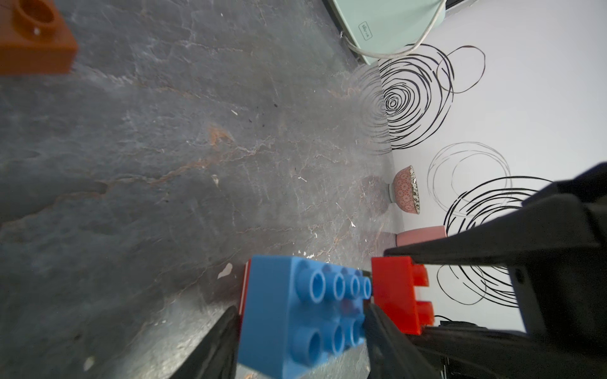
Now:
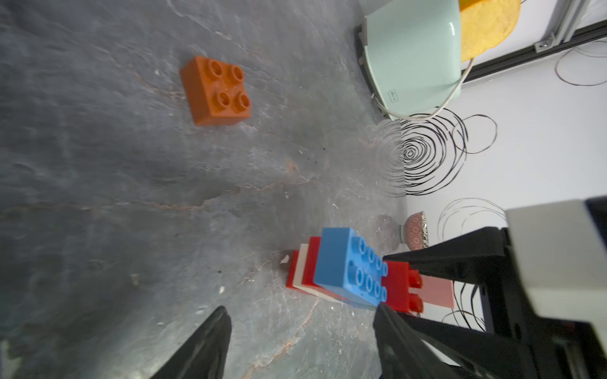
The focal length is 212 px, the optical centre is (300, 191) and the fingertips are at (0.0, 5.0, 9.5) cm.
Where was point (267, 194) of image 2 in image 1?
[174, 184]
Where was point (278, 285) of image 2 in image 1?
[217, 310]
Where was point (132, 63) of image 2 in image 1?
out of view
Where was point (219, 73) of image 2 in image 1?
out of view
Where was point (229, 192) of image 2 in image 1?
[77, 196]
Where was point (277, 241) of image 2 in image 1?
[207, 248]
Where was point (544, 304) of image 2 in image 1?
out of view
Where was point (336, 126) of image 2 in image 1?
[292, 73]
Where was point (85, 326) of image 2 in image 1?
out of view
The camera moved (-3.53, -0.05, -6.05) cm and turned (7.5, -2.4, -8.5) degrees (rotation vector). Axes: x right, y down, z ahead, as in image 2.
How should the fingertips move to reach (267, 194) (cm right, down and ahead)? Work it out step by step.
In image 1: (174, 184)
Lens distortion: small
Without the rotation = (174, 184) rotated by (-7.5, 2.4, 8.5) degrees = (186, 194)
Disparity in x = 186 − 267 = -81 px
Pixels from centre = 186 − 300 = -114 px
Depth = (focal length × move right − pixels from centre × move ahead) / disparity = (212 × (-3.53) − (-114) × (-6.05)) / (-81) = (-748.36 − 689.7) / (-81) = -1438.06 / (-81) = 17.8 cm
Right of the camera = (x − centre x) × depth / focal length = (267 − 300) × 17.8 / 212 = -2.8 cm
Down from the camera = (y − centre y) × depth / focal length = (194 − 191) × 17.8 / 212 = 0.3 cm
From the fingertips = (right, down, depth) − fingertips = (-2.8, 0.3, 17.8) − (0.0, 5.0, 9.5) = (-2.8, -4.7, 8.3) cm
Between the fingers? no
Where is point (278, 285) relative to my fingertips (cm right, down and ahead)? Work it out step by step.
In image 1: (217, 310)
Lens distortion: small
Without the rotation = (217, 310) rotated by (-7.5, 2.4, 8.5) degrees = (201, 332)
Disparity in x = 201 − 278 = -77 px
Pixels from centre = 201 − 300 = -99 px
Depth = (focal length × move right − pixels from centre × move ahead) / disparity = (212 × (-3.53) − (-99) × (-6.05)) / (-77) = (-748.36 − 598.95) / (-77) = -1347.31 / (-77) = 17.5 cm
Right of the camera ≈ -1.8 cm
Down from the camera ≈ 7.2 cm
From the fingertips = (right, down, depth) − fingertips = (-1.8, 7.2, 17.5) − (0.0, 5.0, 9.5) = (-1.8, 2.2, 8.0) cm
Between the fingers? no
